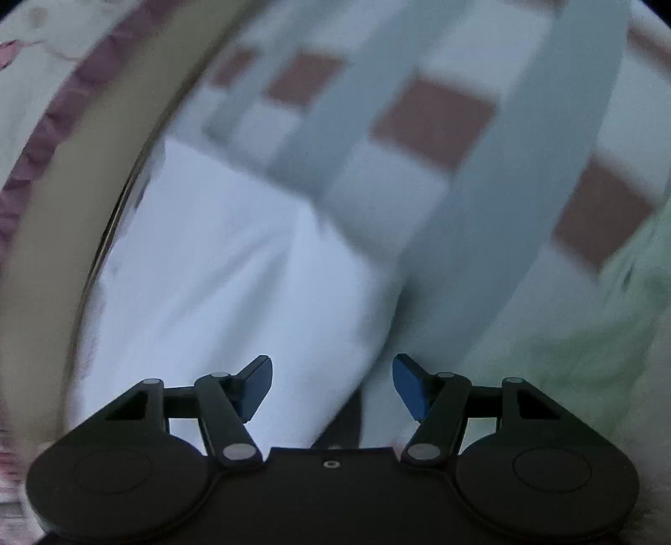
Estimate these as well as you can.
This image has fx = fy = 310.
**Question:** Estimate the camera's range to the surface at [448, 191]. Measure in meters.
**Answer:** Around 0.149 m.

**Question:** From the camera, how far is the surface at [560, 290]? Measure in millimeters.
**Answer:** Close to 118 mm.

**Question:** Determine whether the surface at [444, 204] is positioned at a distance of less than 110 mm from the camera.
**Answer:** No

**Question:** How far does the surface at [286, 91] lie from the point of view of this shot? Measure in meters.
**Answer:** 0.232 m from the camera.

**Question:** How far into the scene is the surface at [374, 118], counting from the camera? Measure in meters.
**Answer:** Depth: 0.186 m.

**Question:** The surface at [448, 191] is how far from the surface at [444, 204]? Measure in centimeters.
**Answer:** The distance is about 0.8 cm.

